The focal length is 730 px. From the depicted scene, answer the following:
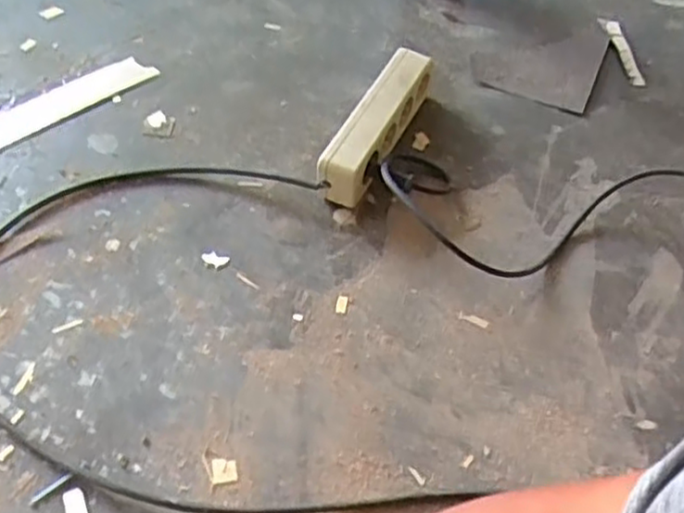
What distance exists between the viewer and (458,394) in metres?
0.64

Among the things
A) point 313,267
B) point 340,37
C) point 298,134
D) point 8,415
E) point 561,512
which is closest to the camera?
point 561,512

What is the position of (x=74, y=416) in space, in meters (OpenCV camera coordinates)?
(-0.224, 0.133, 0.620)

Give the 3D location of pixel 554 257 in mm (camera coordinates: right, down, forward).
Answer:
(212, 1, 716)

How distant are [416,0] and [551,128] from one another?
0.28 metres

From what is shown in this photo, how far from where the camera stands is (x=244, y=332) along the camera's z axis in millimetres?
673

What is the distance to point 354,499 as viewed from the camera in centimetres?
58.4

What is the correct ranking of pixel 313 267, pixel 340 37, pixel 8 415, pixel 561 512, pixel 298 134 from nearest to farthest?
pixel 561 512 → pixel 8 415 → pixel 313 267 → pixel 298 134 → pixel 340 37

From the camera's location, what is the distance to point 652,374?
2.146 feet

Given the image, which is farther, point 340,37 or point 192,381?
point 340,37

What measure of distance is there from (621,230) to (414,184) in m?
0.22

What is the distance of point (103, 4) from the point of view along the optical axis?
3.100ft

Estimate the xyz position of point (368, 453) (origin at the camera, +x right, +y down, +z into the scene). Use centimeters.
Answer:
(2.2, 16.3, 60.5)

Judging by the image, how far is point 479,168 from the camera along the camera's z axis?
2.573ft

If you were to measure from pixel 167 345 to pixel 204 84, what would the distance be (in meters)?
0.34

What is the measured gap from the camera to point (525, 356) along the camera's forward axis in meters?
0.66

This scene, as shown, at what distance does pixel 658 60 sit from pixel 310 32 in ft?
1.51

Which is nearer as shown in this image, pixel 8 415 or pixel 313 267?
pixel 8 415

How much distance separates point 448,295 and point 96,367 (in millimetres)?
325

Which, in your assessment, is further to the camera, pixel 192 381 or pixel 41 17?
pixel 41 17

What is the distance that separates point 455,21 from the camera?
3.165ft

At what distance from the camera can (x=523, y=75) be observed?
2.874 ft

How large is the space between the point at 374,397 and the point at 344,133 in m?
0.27
